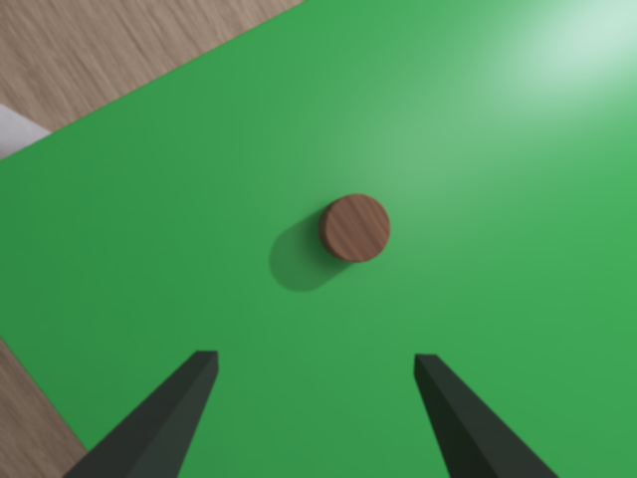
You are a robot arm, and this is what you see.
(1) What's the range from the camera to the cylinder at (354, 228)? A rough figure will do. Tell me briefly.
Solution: Depth: 264 mm.
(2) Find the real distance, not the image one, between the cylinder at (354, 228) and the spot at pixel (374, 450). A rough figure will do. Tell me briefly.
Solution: About 178 mm apart.
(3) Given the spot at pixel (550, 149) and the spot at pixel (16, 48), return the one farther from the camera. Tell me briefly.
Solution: Farther: the spot at pixel (16, 48)
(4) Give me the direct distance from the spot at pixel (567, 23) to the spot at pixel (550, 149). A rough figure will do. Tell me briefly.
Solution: The distance is about 115 mm.
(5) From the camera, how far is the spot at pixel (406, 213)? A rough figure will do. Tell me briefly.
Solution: About 300 mm from the camera.
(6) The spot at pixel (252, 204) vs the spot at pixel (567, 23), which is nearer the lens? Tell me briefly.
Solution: It looks like the spot at pixel (252, 204) is nearer.
